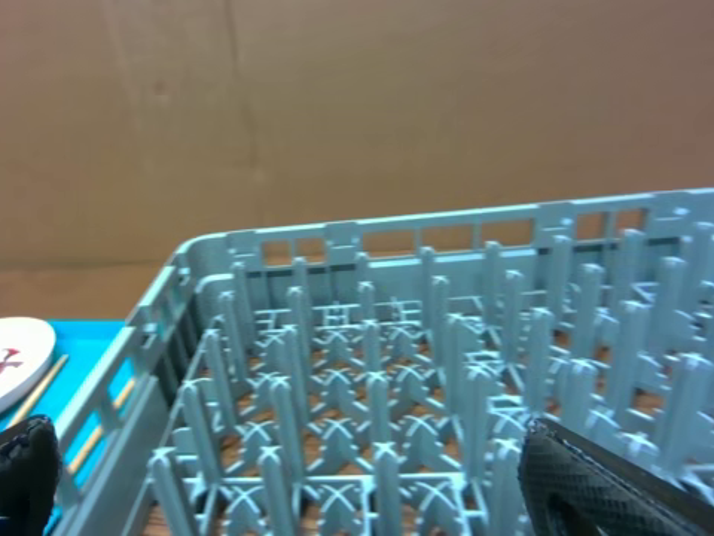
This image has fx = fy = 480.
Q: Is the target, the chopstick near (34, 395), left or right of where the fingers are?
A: left
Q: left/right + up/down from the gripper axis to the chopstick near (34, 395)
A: left 22.5 cm, then down 20.9 cm
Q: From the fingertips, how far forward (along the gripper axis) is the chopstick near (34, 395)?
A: around 26.5 cm
